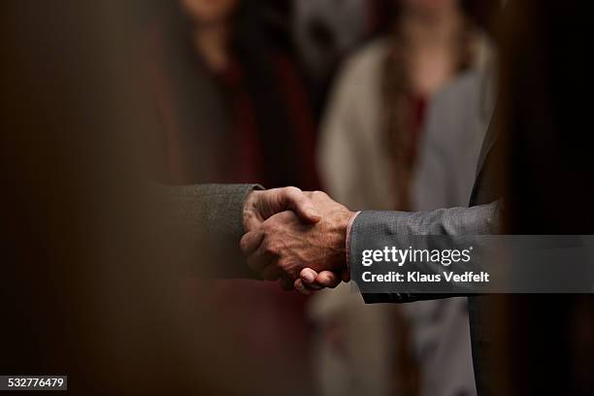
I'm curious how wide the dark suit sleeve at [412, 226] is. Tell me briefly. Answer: Around 0.12 m, I'd say.
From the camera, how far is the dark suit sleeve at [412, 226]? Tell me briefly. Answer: Looks like 2.38 m.
